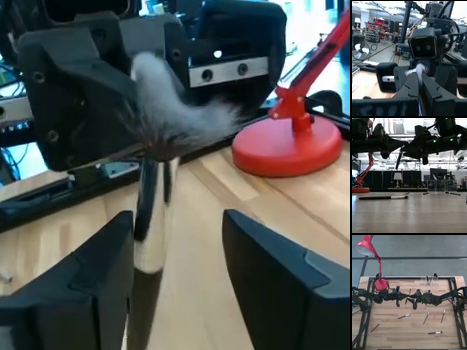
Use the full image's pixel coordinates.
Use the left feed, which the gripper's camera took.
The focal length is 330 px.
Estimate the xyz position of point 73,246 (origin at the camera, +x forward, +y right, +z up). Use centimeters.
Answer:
(40.9, -13.0, -9.1)

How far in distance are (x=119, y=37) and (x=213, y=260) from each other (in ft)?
0.839

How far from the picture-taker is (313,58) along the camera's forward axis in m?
0.427

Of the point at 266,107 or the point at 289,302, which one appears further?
the point at 266,107

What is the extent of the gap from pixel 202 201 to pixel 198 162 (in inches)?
4.30

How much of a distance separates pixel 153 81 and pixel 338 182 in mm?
364

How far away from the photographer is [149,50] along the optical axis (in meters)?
0.132

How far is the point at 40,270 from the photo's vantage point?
1.257 ft

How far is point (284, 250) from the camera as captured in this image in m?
0.078

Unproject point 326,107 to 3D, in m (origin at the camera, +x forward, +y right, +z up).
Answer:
(0.549, 0.248, 0.111)

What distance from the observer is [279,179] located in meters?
0.428

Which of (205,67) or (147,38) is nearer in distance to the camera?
(147,38)

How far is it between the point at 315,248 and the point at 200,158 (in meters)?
0.251

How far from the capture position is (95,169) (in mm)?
505

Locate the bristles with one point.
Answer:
[167, 122]

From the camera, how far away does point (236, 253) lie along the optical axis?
94 millimetres

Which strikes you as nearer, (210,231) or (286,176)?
(210,231)

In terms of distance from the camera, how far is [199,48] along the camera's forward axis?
16.4 cm
